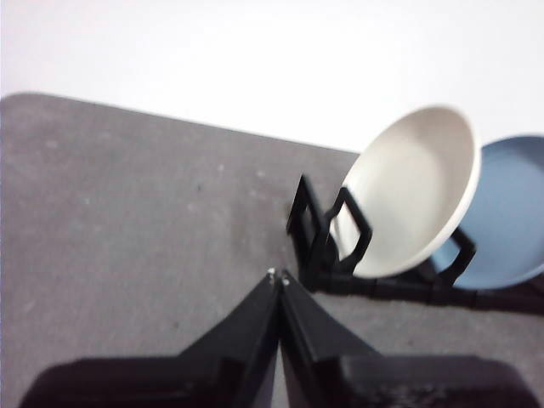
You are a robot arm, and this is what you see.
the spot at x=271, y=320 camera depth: 10.0 cm
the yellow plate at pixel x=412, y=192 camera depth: 42.6 cm
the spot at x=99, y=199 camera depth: 45.4 cm
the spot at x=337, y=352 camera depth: 7.9 cm
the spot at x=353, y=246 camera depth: 45.0 cm
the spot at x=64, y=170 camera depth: 49.2 cm
